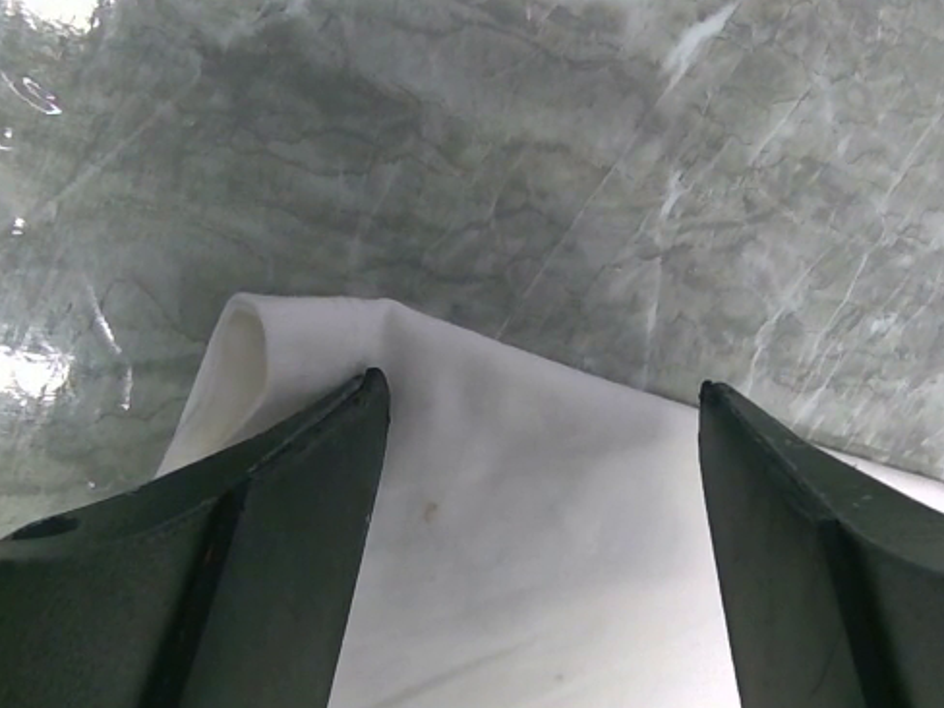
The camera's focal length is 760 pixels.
> Is the cloth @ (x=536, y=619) within a radius of 0.05 m around the gripper fingertips? True or false?
false
